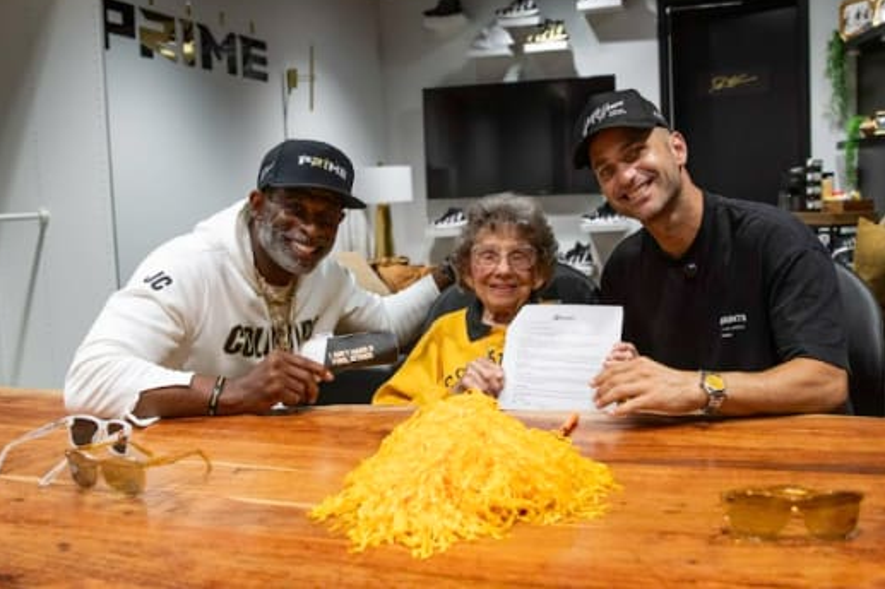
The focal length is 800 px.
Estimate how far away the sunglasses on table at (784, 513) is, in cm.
90.0
